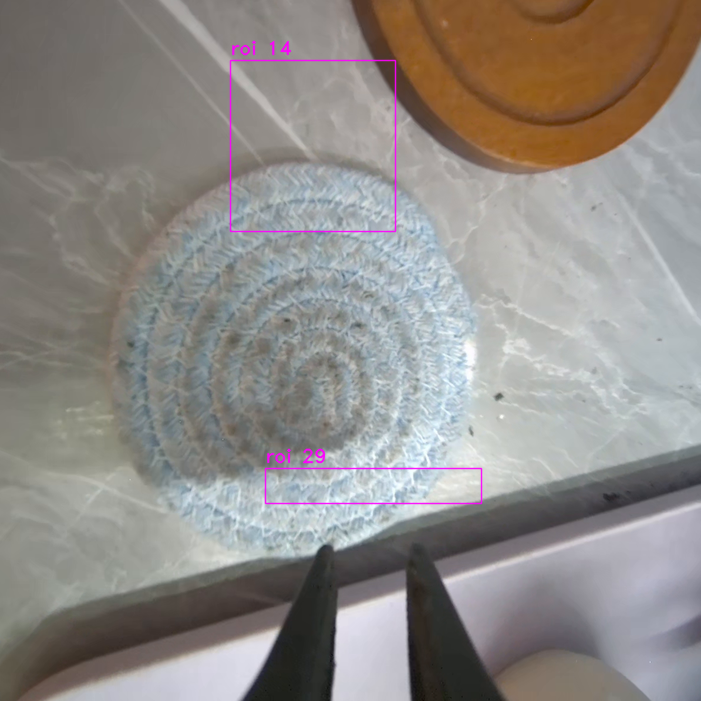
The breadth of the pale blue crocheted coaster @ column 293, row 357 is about 4.0 in.
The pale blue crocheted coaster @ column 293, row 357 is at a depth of 4.4 in.
